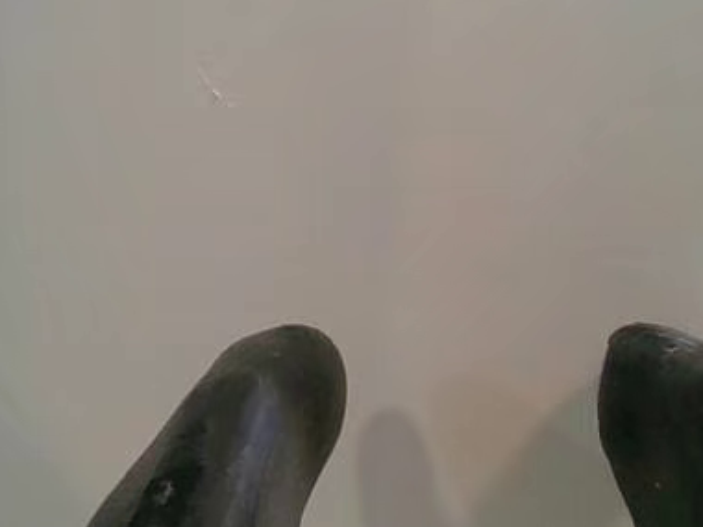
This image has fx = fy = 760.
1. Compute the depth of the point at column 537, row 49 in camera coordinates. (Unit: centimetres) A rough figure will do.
12 centimeters
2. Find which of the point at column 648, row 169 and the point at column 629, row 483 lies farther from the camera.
The point at column 648, row 169
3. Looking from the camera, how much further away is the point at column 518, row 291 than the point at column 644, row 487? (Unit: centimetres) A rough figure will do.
5 centimeters
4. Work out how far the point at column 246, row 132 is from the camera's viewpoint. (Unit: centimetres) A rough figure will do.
16 centimeters
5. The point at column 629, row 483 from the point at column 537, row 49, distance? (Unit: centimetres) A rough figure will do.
7 centimeters
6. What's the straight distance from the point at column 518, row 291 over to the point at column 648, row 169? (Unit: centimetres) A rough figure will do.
3 centimeters
